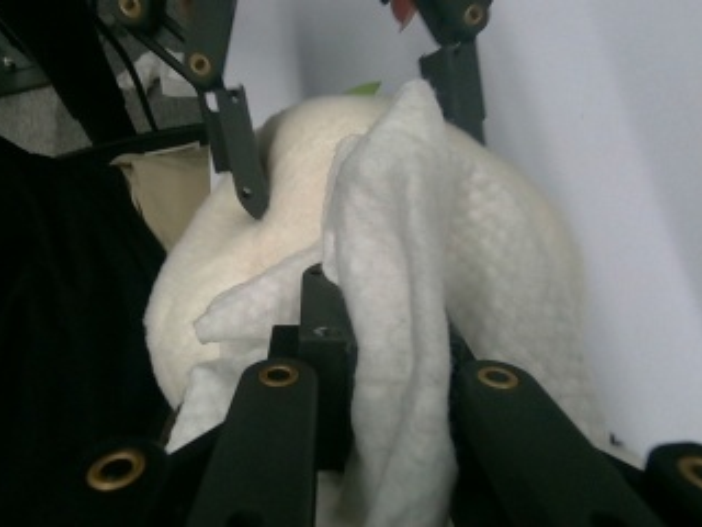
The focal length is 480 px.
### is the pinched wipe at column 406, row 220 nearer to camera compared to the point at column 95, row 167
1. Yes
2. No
1.

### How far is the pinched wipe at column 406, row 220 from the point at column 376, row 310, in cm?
1.7cm

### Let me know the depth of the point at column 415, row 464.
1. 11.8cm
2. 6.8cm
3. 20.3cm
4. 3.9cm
2.

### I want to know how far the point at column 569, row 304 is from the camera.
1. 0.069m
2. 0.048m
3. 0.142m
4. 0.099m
4.

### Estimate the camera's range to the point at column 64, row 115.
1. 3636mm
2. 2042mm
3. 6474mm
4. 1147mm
4.

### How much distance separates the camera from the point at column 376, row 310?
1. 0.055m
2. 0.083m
2.

